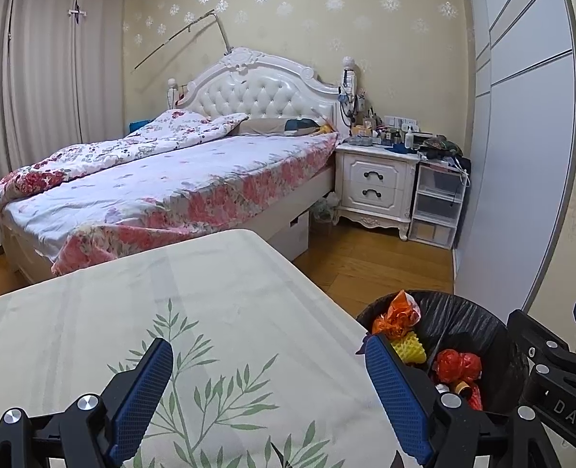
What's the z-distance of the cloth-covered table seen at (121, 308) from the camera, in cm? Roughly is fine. around 31cm
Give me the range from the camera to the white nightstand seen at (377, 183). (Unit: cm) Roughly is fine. around 181cm
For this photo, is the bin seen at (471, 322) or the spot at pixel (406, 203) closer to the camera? the bin seen at (471, 322)
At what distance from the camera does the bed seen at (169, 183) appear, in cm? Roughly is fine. around 86cm
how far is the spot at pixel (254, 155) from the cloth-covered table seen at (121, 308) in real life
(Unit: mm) around 1079mm
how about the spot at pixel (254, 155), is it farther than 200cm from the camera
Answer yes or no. no
